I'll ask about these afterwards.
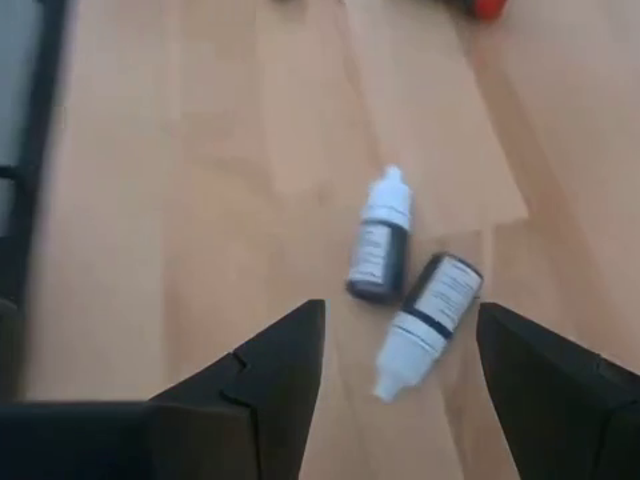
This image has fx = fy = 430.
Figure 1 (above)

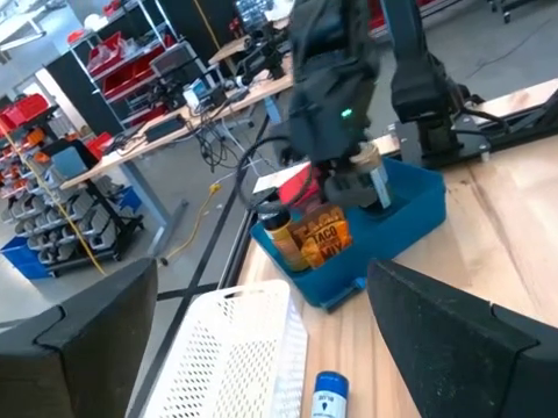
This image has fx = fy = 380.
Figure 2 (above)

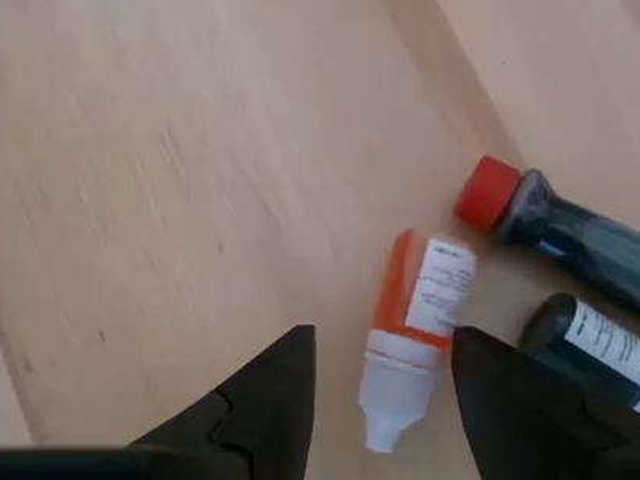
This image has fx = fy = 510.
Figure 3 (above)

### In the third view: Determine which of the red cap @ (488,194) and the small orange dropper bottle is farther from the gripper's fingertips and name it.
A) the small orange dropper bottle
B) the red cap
B) the red cap

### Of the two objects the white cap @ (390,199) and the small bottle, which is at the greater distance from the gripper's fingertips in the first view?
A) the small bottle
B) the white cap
B) the white cap

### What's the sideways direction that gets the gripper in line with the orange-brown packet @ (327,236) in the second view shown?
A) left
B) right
B) right

